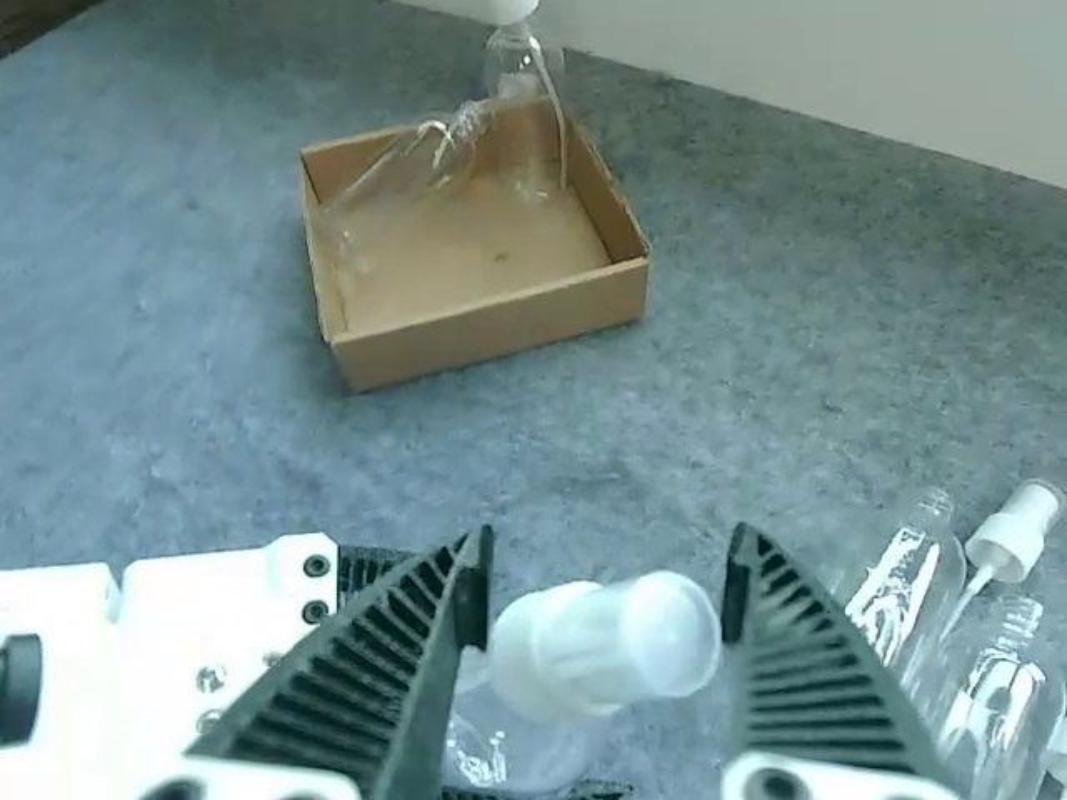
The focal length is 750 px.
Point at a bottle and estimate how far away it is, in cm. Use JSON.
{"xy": [524, 59], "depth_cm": 36.7}
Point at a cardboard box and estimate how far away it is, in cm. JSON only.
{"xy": [494, 279], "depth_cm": 40.5}
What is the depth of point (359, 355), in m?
0.341
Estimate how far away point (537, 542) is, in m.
0.317
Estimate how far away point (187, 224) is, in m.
0.448
